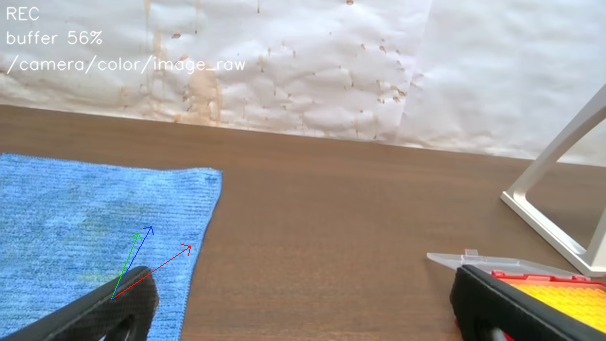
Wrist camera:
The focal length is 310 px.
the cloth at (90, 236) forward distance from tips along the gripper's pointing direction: 168 mm
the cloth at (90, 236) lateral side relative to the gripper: left
